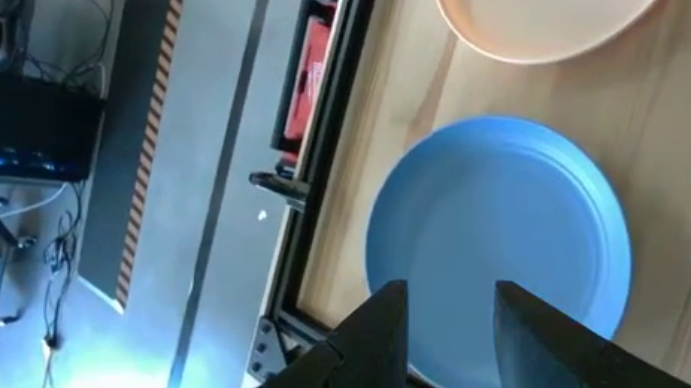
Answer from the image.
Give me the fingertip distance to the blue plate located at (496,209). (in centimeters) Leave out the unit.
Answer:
25.3
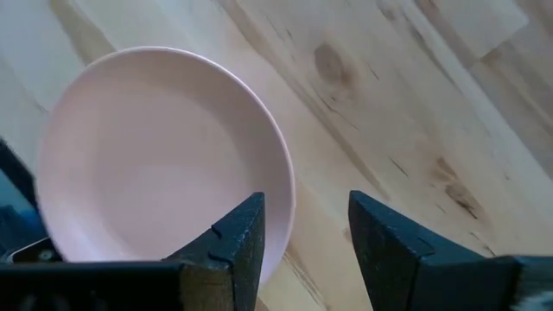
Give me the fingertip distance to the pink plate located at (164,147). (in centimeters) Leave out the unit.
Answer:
15.0
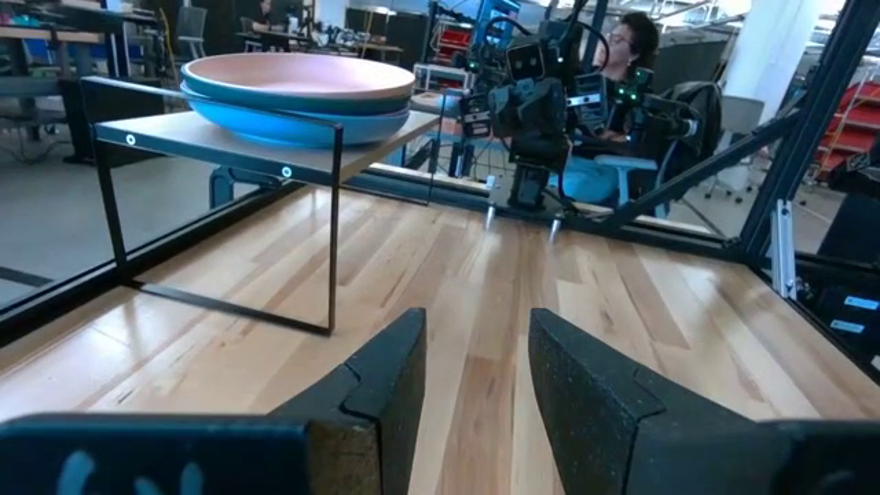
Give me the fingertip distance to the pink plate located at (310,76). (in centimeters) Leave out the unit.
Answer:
42.9
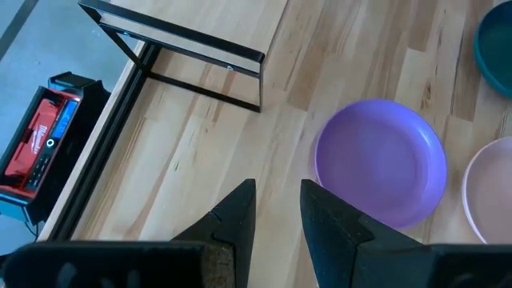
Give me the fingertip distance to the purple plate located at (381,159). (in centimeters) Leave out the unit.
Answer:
35.2
